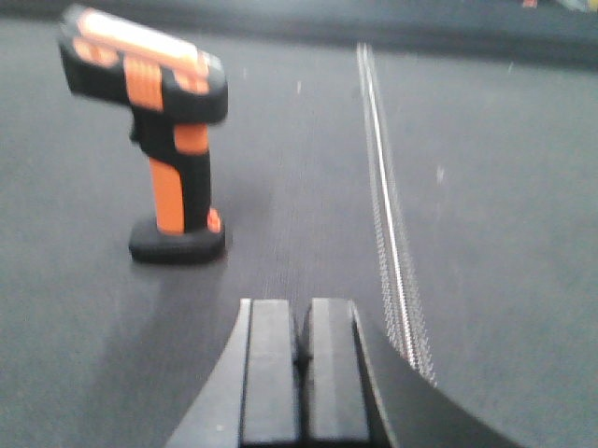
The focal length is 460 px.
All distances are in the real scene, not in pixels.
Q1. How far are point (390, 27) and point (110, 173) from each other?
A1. 59.5 centimetres

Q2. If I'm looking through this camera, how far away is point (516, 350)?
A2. 34.1 centimetres

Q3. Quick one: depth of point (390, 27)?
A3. 85.7 centimetres

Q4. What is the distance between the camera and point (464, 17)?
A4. 83.9 centimetres

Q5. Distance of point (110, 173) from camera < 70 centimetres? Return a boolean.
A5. true

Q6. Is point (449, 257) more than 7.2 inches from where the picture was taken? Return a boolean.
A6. true

